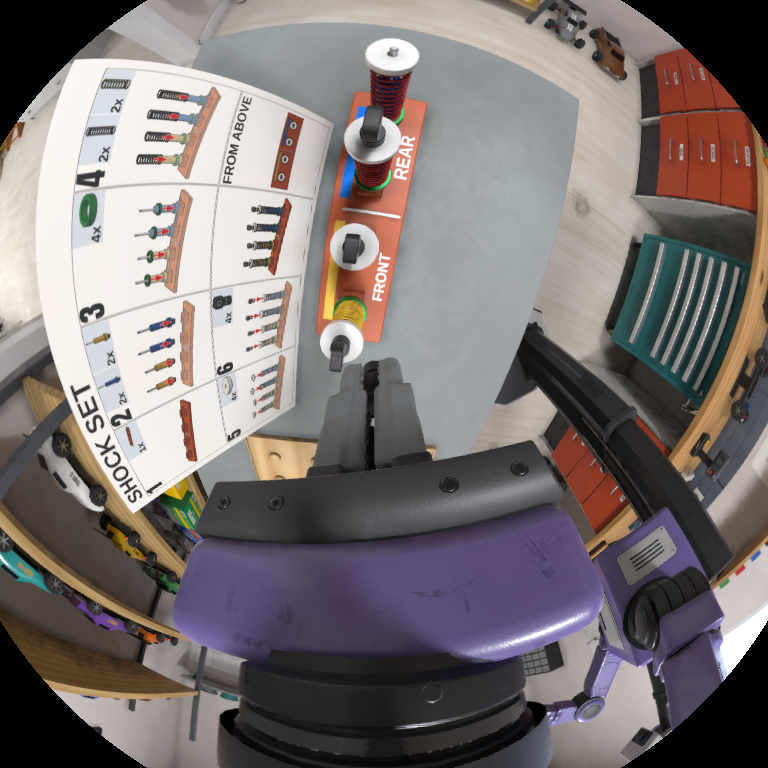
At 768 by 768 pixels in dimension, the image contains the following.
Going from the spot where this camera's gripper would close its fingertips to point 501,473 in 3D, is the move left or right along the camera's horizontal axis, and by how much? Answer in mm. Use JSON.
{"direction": "right", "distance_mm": 33}

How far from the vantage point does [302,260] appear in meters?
0.309

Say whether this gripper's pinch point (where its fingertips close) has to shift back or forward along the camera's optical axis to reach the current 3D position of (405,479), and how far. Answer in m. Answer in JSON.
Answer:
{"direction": "back", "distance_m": 0.091}

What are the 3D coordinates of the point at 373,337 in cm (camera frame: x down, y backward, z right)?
(-6.3, -36.6, -1.4)

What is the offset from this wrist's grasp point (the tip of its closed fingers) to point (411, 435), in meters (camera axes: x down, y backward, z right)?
(0.018, 0.064, 0.014)

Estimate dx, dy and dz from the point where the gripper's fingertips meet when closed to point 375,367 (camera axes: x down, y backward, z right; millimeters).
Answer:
(-9, 0, 0)

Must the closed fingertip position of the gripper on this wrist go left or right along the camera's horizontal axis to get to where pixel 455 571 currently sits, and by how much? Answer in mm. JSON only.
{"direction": "right", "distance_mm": 18}

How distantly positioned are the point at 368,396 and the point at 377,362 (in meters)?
0.033

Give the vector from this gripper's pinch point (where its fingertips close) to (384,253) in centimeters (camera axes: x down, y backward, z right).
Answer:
(-16.0, -15.5, 0.6)

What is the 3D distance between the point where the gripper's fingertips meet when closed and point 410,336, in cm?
24.2

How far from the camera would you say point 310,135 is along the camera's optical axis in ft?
0.681

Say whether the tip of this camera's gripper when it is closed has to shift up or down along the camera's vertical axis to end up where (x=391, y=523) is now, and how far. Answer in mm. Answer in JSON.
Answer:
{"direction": "down", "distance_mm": 30}

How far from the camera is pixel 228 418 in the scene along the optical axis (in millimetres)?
302

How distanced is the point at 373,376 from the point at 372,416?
0.81 inches

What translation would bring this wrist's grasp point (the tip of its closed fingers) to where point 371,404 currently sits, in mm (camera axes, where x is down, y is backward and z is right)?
(11, 19, -1)

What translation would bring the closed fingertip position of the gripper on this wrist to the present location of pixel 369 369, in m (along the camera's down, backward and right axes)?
(-0.007, 0.001, -0.003)

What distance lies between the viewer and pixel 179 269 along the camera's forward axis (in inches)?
6.85

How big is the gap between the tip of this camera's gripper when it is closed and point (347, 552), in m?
0.112

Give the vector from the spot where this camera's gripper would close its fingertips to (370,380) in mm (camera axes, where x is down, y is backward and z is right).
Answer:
(-1, 16, -2)
